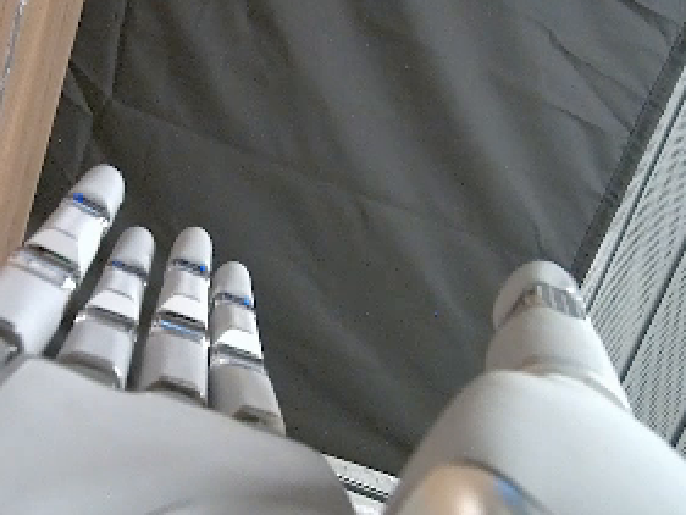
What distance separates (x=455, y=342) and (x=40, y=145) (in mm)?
684

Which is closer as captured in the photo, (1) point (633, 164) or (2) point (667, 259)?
(1) point (633, 164)

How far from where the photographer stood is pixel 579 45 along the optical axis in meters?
0.879

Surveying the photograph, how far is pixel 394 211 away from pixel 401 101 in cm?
14.7

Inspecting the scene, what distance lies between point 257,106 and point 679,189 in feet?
4.712

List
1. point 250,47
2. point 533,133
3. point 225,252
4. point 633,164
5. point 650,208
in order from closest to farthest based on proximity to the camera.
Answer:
point 250,47
point 225,252
point 533,133
point 633,164
point 650,208

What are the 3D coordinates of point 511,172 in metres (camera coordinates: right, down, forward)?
(0.245, -0.120, 0.894)

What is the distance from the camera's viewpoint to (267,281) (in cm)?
80.7

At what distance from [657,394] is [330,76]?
1.374 meters

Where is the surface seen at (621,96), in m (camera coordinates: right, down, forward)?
(0.408, -0.226, 0.924)

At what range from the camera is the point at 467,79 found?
833mm

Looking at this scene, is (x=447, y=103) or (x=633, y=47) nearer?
(x=447, y=103)

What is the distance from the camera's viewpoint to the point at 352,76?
77.6 centimetres

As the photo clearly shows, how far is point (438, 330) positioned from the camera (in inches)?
36.28

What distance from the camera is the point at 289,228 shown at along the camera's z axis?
0.797 meters

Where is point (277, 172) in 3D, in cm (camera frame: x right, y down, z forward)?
(-9.9, -11.3, 77.1)

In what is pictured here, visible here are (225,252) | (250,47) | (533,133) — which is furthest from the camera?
(533,133)

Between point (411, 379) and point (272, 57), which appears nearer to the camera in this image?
point (272, 57)

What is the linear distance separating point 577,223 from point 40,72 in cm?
81.4

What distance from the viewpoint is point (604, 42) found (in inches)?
35.08

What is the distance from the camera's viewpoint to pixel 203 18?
0.689 m

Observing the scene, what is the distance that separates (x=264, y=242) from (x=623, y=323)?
4.516ft

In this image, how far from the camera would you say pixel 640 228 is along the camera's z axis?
5.683ft
